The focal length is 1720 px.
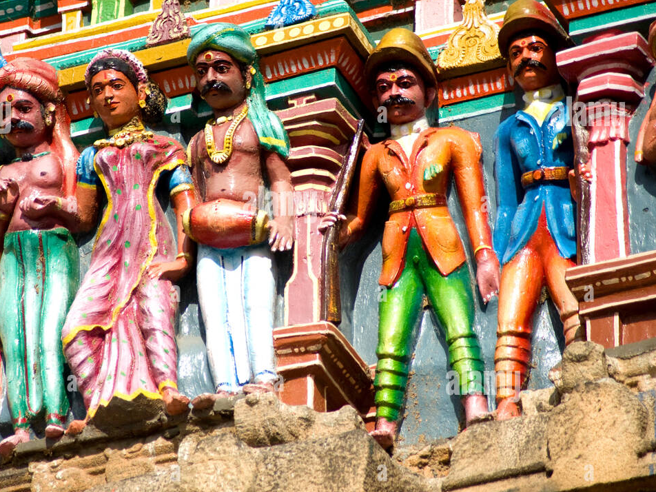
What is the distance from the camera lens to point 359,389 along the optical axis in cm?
1079

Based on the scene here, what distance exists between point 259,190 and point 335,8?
141 cm

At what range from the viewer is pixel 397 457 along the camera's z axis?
33.2 ft

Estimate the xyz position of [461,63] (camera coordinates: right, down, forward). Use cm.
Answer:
(89, -121, 1147)

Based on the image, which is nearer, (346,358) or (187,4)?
(346,358)

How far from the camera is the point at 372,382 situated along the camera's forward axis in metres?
10.8

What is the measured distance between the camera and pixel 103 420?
10.5 meters

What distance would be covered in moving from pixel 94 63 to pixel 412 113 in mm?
2214

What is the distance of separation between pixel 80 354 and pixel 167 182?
1.36 m

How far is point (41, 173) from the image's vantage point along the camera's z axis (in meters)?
11.7

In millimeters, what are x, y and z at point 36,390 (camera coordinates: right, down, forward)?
(-1865, 925, 10973)

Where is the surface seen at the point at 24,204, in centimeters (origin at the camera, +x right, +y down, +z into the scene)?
(-204, -28, 1152)

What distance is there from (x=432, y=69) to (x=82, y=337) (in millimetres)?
2883

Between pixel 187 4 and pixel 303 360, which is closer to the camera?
pixel 303 360

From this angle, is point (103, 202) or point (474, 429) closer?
point (474, 429)

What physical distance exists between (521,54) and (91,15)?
12.1ft

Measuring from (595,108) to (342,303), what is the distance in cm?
200

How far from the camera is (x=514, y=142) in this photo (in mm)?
10964

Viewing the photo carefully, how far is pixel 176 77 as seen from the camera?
11.8 meters

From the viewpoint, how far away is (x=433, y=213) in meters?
10.9

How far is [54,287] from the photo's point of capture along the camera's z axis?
37.0ft
